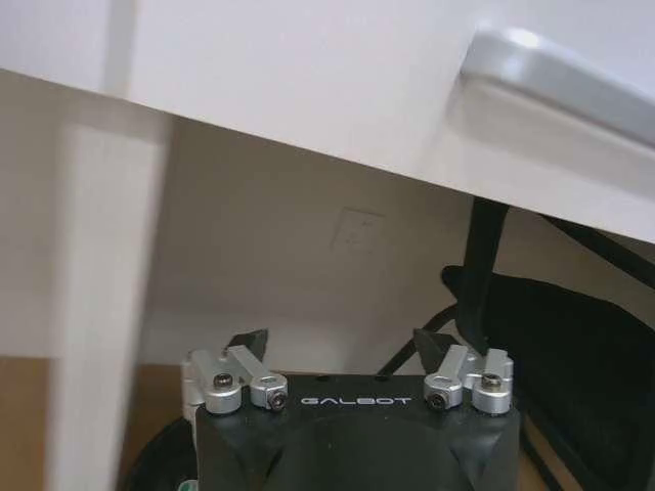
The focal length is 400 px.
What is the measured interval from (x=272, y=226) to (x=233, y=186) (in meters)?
0.103

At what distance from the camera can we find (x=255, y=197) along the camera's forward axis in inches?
27.33

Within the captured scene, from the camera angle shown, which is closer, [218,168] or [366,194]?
[218,168]

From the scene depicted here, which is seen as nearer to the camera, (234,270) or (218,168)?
(218,168)

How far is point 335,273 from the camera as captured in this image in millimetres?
822

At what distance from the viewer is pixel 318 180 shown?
2.342 feet

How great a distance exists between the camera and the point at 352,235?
2.574 ft

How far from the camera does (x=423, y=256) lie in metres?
0.858

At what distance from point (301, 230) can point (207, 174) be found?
0.197 metres

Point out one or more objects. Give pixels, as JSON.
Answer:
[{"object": "slim metal drawer handle", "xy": [557, 73]}]

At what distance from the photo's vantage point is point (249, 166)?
2.180 feet

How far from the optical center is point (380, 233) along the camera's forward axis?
799 mm

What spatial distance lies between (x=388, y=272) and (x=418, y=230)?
0.356 feet

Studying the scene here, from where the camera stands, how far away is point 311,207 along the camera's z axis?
732 millimetres

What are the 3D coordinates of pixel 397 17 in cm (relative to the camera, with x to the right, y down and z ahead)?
(3.3, -10.3, 17.8)

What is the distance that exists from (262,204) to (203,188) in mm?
103

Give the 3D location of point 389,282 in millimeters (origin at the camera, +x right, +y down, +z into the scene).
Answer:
(142, 74, 868)
